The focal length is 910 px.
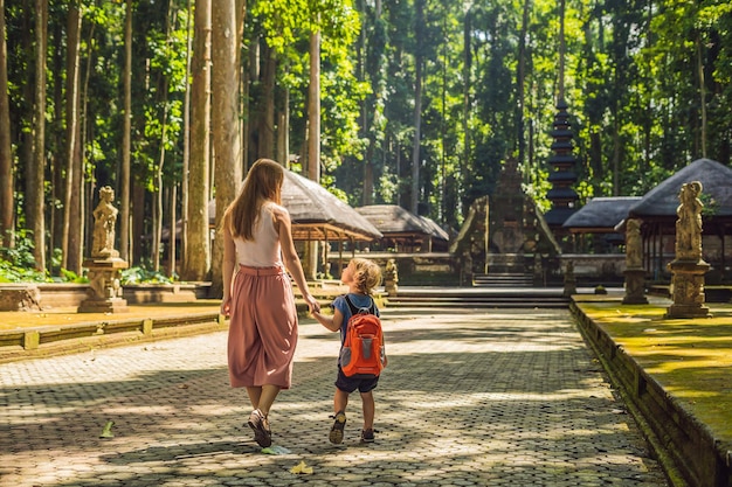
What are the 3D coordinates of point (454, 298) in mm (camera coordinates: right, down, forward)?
(3012, 1875, 30984)

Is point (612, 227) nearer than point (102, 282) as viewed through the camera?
No

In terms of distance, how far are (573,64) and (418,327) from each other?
55380 mm

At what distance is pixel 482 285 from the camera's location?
1693 inches

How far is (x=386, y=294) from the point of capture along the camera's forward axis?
33062 millimetres

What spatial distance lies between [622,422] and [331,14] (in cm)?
1937

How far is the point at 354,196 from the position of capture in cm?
7719

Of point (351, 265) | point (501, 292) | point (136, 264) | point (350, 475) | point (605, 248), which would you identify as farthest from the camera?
point (605, 248)

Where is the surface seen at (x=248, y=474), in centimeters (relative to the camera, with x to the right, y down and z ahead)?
(-60, 119, 467)

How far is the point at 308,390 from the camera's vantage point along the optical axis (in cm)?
832

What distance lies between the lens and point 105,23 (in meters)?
33.3

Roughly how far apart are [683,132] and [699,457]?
47.0 m

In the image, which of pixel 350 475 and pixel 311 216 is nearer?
pixel 350 475

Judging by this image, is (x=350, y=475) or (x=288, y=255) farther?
(x=288, y=255)

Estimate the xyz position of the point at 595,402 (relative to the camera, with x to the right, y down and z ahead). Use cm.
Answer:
(197, 136, 777)

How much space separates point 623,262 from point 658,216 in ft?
37.9

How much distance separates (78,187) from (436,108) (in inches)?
2119

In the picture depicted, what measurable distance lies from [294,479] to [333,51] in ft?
93.8

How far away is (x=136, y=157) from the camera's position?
34.8m

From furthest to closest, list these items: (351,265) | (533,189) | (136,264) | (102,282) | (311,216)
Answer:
(533,189) → (136,264) → (311,216) → (102,282) → (351,265)

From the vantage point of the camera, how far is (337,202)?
99.6 ft

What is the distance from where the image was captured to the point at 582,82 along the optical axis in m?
65.3

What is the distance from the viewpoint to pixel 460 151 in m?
78.3
